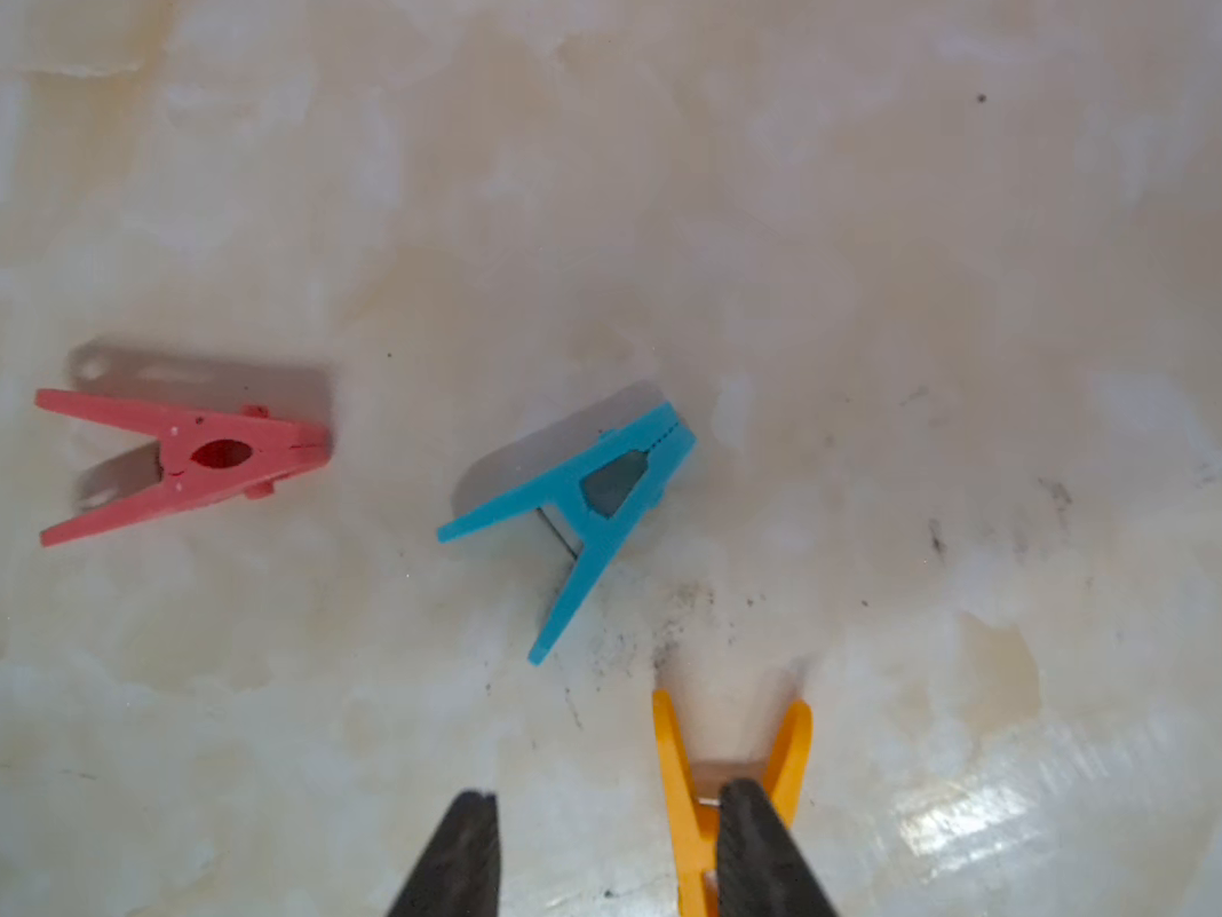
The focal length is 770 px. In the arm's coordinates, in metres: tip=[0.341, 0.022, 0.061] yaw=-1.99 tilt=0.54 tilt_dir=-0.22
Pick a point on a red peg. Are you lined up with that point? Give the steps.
Red peg: pixel (275, 451)
Spot straight below the gripper: (648, 706)
Error right in the image ≈ -0.070 m
Error up in the image ≈ 0.044 m
Image right, in the arm's axes = (cos(yaw), sin(yaw)) = (cos(-1.99), sin(-1.99)) = (-0.407, -0.913)
Image up, in the arm's axes = (-sin(yaw), cos(yaw)) = (0.913, -0.407)
Move = error right * image right + error up * image up = -0.070 * (-0.407, -0.913) + 0.044 * (0.913, -0.407) = (0.069, 0.046) m
New position = tip + move = (0.341, 0.022) + (0.069, 0.046) = (0.410, 0.068) m
Distance to move = sqrt(0.069^2 + 0.046^2) = 0.083 m
Lined up (within 0.02 m)? 0.083 >= 0.02, so no
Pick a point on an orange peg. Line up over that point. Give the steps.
Orange peg: pixel (680, 805)
Spot straight below the gripper: (648, 706)
Error right in the image ≈ 0.006 m
Error up in the image ≈ -0.016 m
Image right, in the arm's axes = (cos(yaw), sin(yaw)) = (cos(-1.99), sin(-1.99)) = (-0.407, -0.913)
Image up, in the arm's axes = (-sin(yaw), cos(yaw)) = (0.913, -0.407)
Move = error right * image right + error up * image up = 0.006 * (-0.407, -0.913) + (-0.016) * (0.913, -0.407) = (-0.017, 0.001) m
New position = tip + move = (0.341, 0.022) + (-0.017, 0.001) = (0.324, 0.023) m
Distance to move = sqrt((-0.017)^2 + 0.001^2) = 0.017 m
Lined up to begin with (within 0.02 m)? 0.017 < 0.02, so yes
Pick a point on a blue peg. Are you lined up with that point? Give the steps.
Blue peg: pixel (652, 448)
Spot straight below the gripper: (648, 706)
Error right in the image ≈ 0.000 m
Error up in the image ≈ 0.046 m
Image right, in the arm's axes = (cos(yaw), sin(yaw)) = (cos(-1.99), sin(-1.99)) = (-0.407, -0.913)
Image up, in the arm's axes = (-sin(yaw), cos(yaw)) = (0.913, -0.407)
Move = error right * image right + error up * image up = 0.000 * (-0.407, -0.913) + 0.046 * (0.913, -0.407) = (0.042, -0.019) m
New position = tip + move = (0.341, 0.022) + (0.042, -0.019) = (0.383, 0.003) m
Distance to move = sqrt(0.042^2 + (-0.019)^2) = 0.046 m
Lined up (within 0.02 m)? 0.046 >= 0.02, so no
